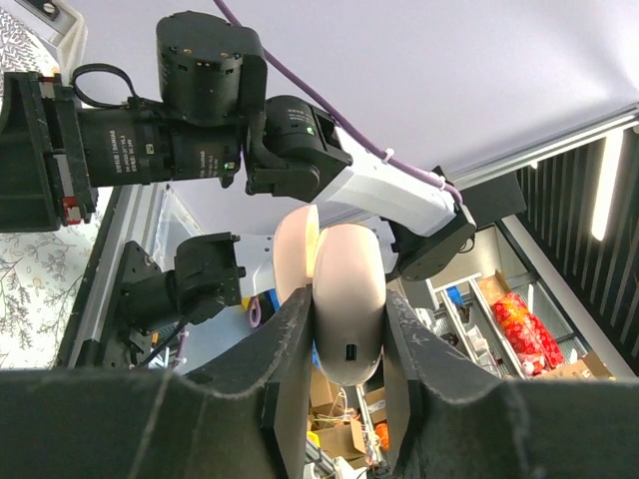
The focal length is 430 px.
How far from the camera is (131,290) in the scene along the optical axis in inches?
20.67

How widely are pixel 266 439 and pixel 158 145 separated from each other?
29.9 cm

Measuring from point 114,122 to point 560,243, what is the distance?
4694 mm

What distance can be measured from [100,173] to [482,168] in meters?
0.761

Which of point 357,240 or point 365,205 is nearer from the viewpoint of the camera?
point 357,240

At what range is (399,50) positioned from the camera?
700 mm

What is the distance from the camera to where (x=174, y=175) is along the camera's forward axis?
338 millimetres

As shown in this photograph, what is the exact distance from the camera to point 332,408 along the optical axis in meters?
3.603

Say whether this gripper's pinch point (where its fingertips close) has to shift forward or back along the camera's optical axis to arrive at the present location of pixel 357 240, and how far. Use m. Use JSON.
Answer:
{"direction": "back", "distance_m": 0.018}

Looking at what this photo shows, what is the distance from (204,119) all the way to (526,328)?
425.5 centimetres

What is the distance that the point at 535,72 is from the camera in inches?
29.82

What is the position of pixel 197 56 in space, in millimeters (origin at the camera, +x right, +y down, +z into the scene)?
(-74, -113, 270)

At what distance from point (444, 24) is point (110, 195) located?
0.570 m

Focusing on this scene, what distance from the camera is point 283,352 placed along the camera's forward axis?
3.53 inches

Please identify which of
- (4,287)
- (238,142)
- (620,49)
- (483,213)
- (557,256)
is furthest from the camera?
(557,256)

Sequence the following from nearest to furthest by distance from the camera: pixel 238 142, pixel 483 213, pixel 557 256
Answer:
pixel 238 142 < pixel 483 213 < pixel 557 256

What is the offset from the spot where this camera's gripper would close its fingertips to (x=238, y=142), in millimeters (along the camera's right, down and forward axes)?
(-73, -97, 195)

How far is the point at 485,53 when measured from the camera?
71.9 cm

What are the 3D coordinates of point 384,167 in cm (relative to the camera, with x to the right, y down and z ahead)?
(6.6, -7.2, 42.5)

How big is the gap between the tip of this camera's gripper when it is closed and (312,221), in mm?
33

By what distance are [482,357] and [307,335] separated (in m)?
4.296

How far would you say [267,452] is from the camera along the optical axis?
63 mm

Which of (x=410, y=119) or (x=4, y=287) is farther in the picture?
(x=410, y=119)

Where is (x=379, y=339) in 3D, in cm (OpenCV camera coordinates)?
(1.9, 3.1, 13.0)

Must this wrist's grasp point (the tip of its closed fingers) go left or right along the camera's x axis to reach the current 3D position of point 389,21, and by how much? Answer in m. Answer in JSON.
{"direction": "right", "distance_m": 0.101}

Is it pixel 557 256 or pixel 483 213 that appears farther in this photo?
pixel 557 256

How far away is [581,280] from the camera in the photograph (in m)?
4.054
